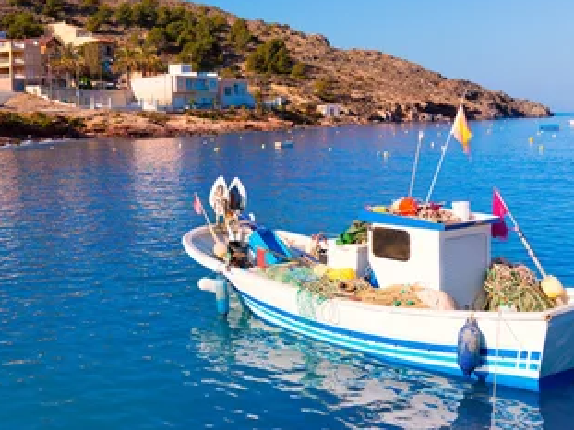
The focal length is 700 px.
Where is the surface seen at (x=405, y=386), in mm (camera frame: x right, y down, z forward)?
(2301, 3402, 14642)

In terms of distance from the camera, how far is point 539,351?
14.0m

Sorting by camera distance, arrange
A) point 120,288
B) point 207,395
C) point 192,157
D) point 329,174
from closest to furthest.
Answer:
point 207,395, point 120,288, point 329,174, point 192,157

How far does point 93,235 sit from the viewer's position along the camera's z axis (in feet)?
95.6

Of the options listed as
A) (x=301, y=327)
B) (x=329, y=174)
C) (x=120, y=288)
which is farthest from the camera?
(x=329, y=174)

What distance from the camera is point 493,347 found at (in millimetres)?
14299

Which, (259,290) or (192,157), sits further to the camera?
(192,157)

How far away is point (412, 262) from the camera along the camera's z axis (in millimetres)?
16100

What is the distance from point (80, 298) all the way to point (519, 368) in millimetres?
11917

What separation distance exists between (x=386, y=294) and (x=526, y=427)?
13.1 feet

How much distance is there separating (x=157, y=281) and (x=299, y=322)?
6.65m

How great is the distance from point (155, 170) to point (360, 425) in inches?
1698

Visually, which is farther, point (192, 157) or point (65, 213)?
point (192, 157)

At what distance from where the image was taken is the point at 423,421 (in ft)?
43.3

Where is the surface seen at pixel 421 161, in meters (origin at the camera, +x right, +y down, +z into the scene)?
(12.36, -5.04, 67.56)

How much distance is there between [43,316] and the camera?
1826 centimetres

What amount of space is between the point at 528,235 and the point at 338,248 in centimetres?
1555

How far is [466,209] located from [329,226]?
16.0 m

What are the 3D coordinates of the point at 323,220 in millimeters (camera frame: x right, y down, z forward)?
(1655, 242, 33287)

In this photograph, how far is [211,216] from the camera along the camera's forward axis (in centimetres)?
3623

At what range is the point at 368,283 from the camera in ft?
56.4

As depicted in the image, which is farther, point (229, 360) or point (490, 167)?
point (490, 167)

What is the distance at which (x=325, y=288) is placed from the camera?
55.3 feet
